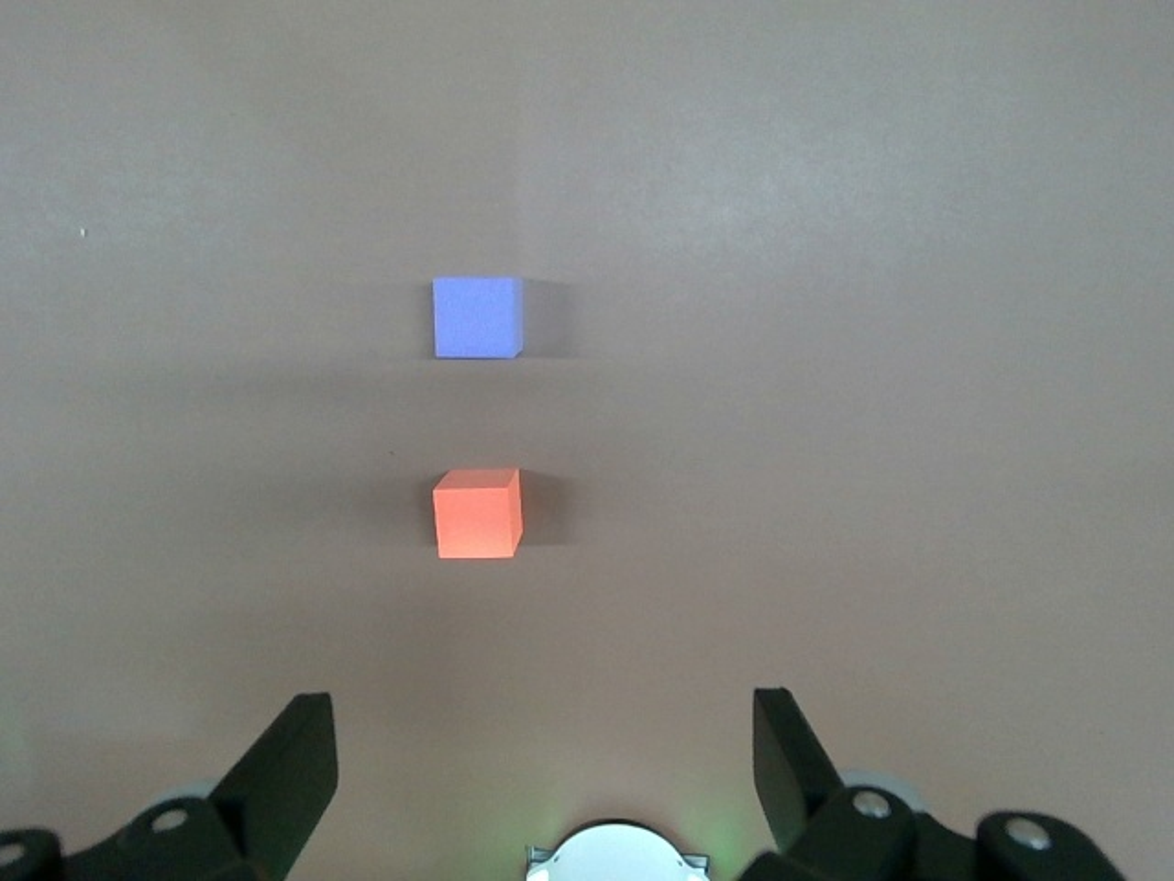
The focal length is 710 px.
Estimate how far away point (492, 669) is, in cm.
67.8
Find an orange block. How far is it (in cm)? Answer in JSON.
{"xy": [479, 512], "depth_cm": 57.8}
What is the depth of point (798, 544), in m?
0.632
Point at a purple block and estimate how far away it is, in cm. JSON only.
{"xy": [479, 314], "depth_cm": 53.5}
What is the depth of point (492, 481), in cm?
59.5
